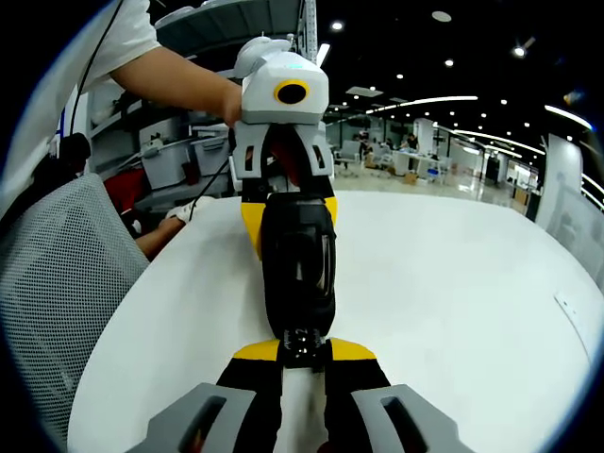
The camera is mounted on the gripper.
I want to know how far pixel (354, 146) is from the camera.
4541 mm
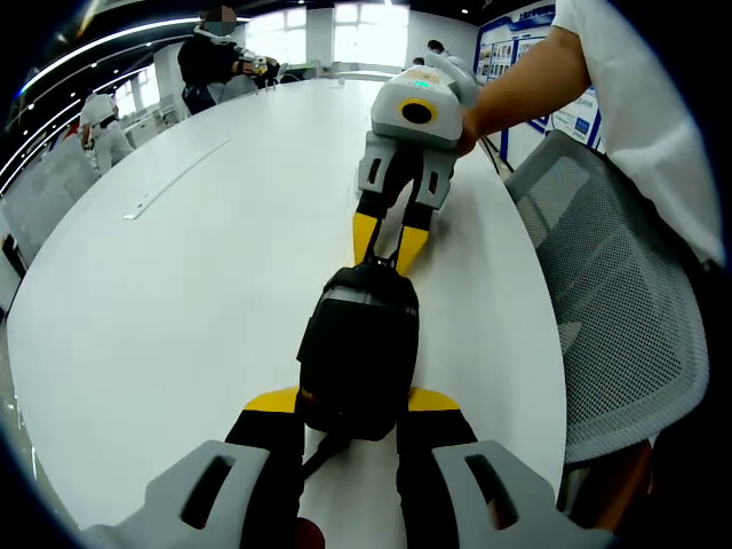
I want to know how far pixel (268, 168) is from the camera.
326 mm
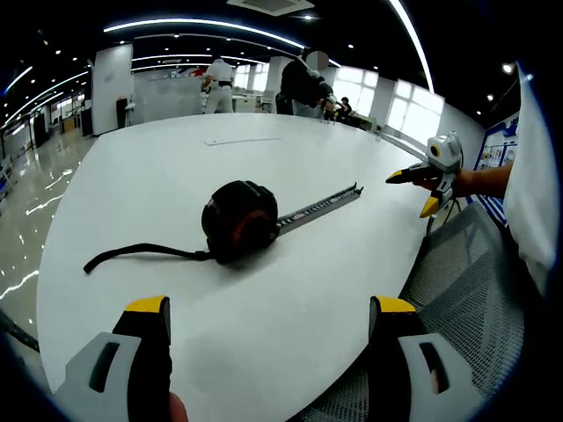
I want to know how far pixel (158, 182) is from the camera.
312 mm
